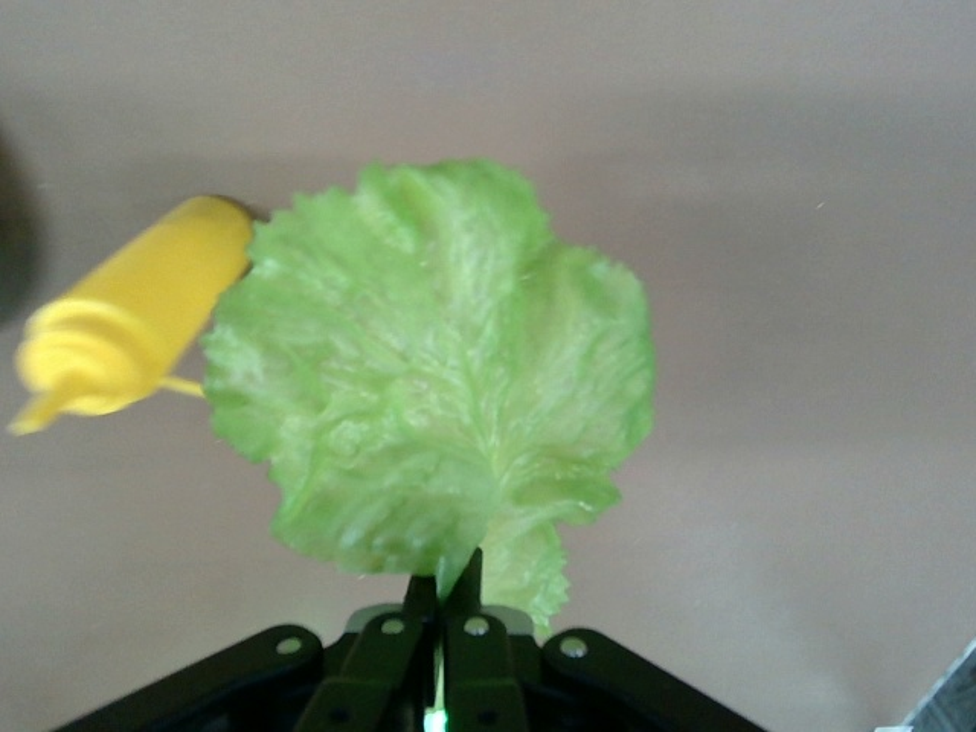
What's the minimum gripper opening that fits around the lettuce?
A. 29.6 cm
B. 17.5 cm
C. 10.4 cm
C
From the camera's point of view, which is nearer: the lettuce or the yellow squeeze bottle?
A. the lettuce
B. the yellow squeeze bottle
A
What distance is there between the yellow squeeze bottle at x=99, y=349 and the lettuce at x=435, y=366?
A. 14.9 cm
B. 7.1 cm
A
